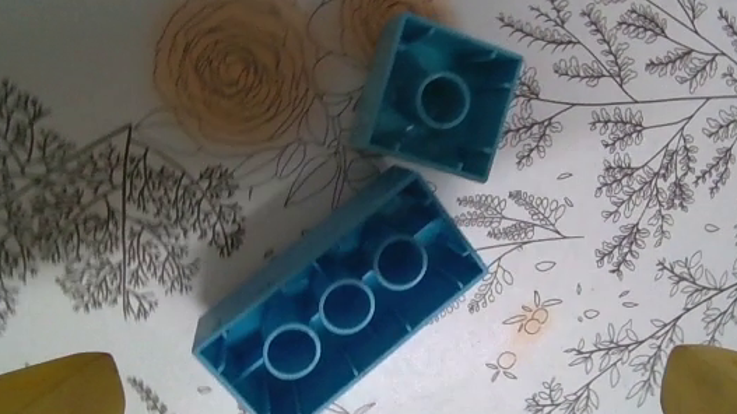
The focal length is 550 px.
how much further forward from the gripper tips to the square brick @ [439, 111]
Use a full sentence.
The forward distance from the fingertips along the gripper's pointing direction to the square brick @ [439, 111] is 6 cm.
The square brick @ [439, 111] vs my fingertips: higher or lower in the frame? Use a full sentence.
The square brick @ [439, 111] is higher in the frame.
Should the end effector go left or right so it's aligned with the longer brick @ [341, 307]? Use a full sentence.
The longer brick @ [341, 307] is positioned to the gripper's left.
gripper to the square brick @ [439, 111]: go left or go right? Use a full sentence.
Measured against the claw, the square brick @ [439, 111] lies right.
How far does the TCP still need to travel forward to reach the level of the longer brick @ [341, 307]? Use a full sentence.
The remaining forward travel before the fingers are even with the longer brick @ [341, 307] is 3 cm.
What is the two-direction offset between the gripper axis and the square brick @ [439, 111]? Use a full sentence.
To center the square brick @ [439, 111] on the tool axis, the gripper moves 1 cm to the right and 3 cm up.
